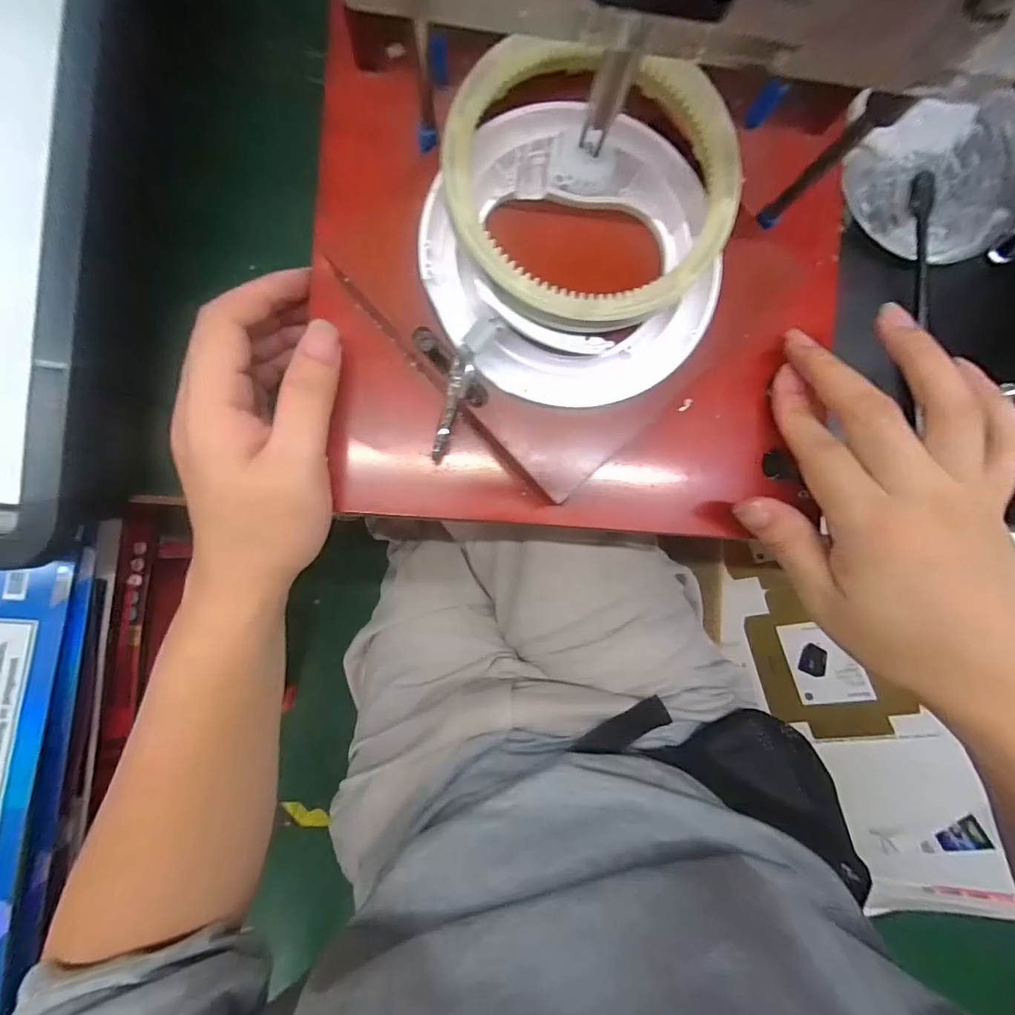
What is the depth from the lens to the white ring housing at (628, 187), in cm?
21.8
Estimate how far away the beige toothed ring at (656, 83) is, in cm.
20.5
